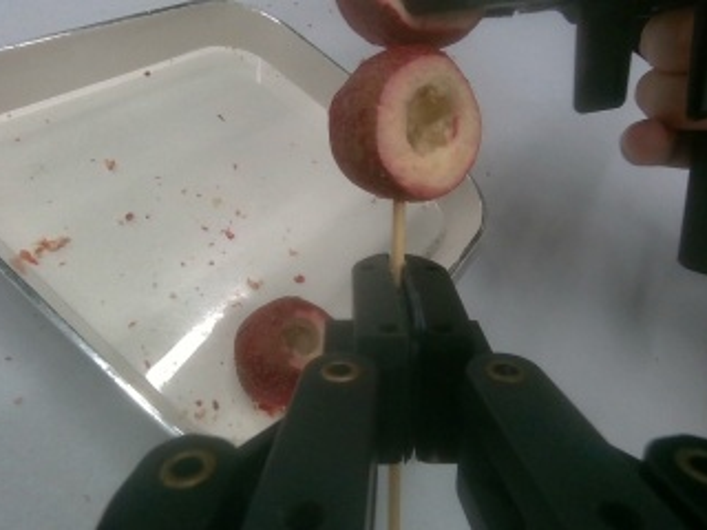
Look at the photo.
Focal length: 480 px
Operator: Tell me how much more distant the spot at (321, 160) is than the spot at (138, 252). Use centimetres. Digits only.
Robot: 5.3
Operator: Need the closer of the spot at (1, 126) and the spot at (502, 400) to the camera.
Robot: spot at (502, 400)
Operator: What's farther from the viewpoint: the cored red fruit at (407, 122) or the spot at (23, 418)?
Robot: spot at (23, 418)
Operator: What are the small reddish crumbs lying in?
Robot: the white tray
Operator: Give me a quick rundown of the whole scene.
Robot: A black gripper in the foreground has a thin wooden skewer, with a hollowed red fruit threaded on it and another partly visible above. A white tray with scattered reddish crumbs and one more hollowed fruit sits on a pale surface. Some fingers and other black hardware show at the upper right.
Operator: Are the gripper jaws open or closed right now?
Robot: The jaws are closed on the thin stick.
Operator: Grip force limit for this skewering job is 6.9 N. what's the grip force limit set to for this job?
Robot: 6.9 N
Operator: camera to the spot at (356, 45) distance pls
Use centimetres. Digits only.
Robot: 26.2
